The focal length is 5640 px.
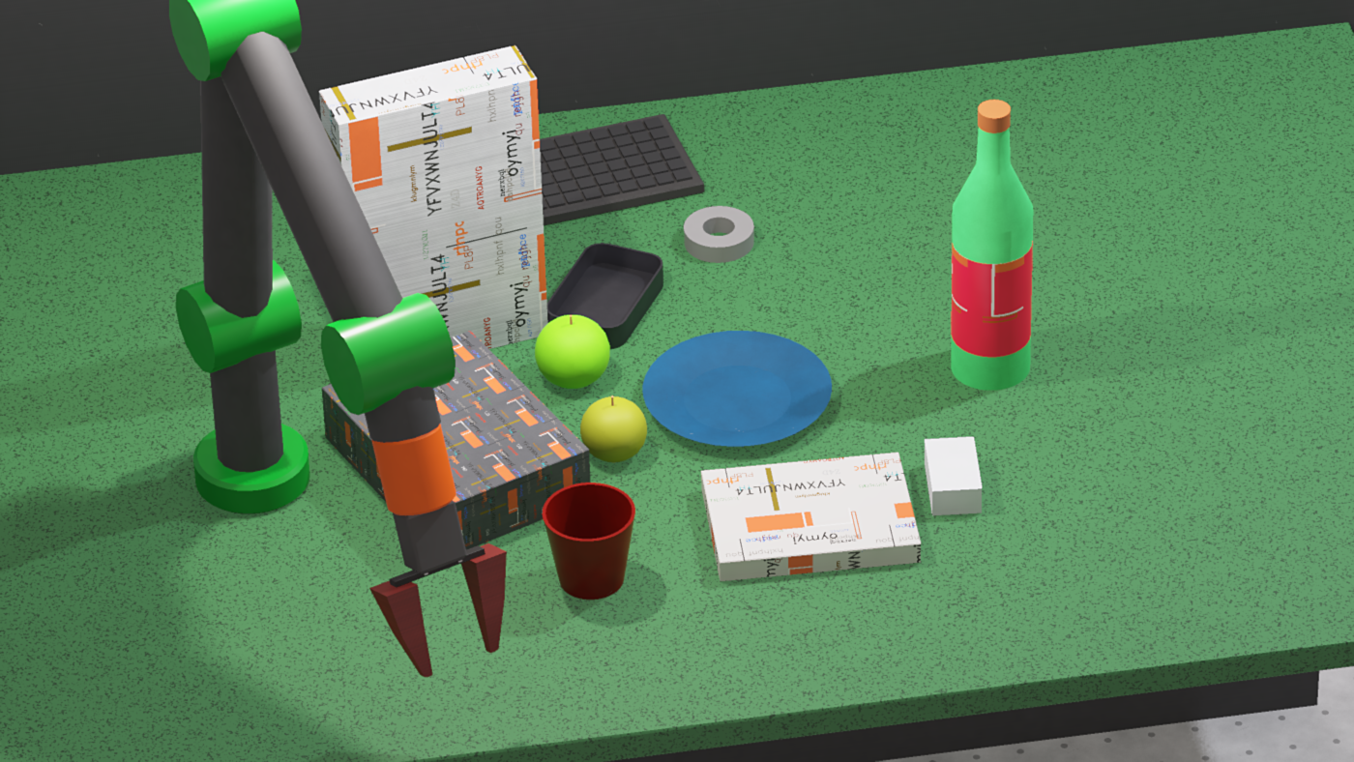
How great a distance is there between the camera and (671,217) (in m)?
5.62

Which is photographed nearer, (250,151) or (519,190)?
(250,151)

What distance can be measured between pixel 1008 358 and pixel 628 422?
0.38 m

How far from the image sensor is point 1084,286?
5518 millimetres

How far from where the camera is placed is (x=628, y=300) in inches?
217.02

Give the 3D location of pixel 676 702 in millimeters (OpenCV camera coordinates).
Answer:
(0, 287, 5041)

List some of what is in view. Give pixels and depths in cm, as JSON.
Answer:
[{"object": "block", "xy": [953, 476], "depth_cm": 524.1}, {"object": "box", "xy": [809, 516], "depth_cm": 520.7}]

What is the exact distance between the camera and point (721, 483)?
5249mm

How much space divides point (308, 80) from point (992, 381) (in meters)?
0.81

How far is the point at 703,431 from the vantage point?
5332mm

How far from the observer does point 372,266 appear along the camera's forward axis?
4.87 metres

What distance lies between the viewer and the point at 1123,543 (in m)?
5.20

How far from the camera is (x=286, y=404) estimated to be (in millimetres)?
5398

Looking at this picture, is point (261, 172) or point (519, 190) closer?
point (261, 172)

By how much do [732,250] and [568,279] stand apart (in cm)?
17.0

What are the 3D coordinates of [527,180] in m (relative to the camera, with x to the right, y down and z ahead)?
(-0.142, -0.191, 5.357)

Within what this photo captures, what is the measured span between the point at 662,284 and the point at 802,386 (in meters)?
0.22
